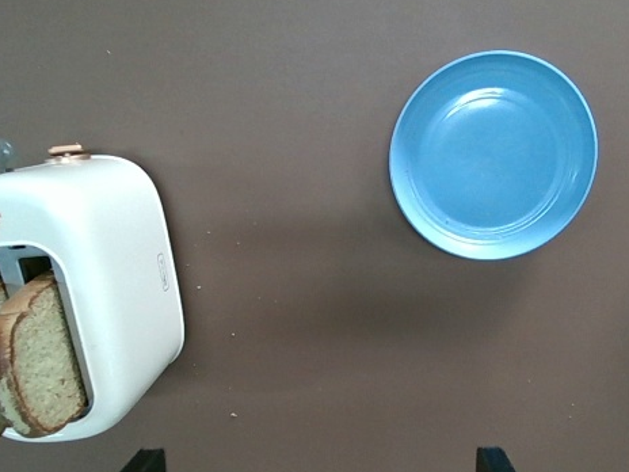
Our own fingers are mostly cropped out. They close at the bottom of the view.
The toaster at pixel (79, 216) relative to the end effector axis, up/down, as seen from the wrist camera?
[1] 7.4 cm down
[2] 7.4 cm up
2
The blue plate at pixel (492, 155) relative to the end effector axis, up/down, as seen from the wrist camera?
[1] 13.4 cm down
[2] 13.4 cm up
2
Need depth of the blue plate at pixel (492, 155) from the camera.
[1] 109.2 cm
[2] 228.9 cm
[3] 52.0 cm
3
